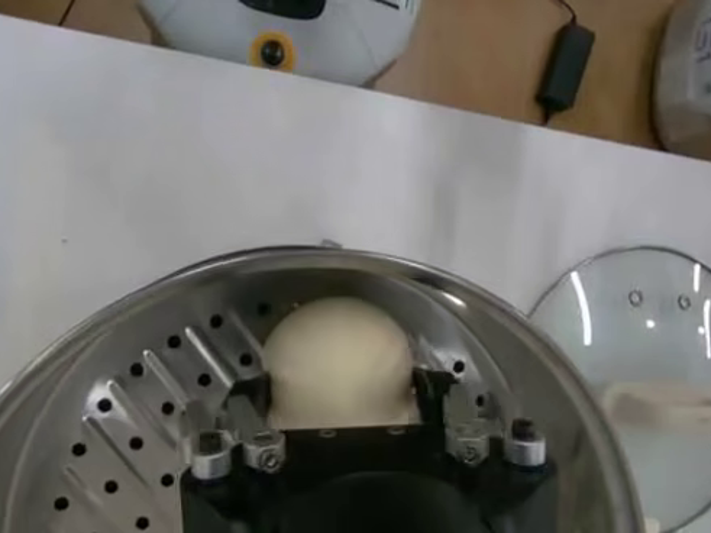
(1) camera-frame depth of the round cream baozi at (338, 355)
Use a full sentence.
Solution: The distance between the lens and the round cream baozi at (338, 355) is 8.8 inches.
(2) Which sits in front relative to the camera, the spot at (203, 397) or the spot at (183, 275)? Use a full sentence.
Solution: Of the spot at (203, 397) and the spot at (183, 275), nearest the camera position is the spot at (183, 275).
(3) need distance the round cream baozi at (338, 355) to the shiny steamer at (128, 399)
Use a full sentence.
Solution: A string stretched from the round cream baozi at (338, 355) to the shiny steamer at (128, 399) would measure 4.2 inches.
